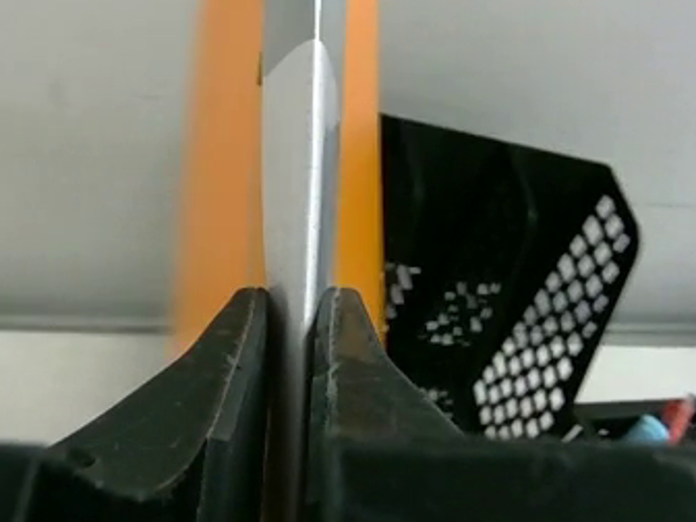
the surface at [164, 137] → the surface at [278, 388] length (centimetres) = 52.4
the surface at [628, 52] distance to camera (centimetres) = 67.5
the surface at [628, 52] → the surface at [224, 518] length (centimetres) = 67.0
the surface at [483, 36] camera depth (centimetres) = 62.5
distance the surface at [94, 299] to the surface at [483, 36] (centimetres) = 40.6
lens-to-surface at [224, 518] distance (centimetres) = 8.6
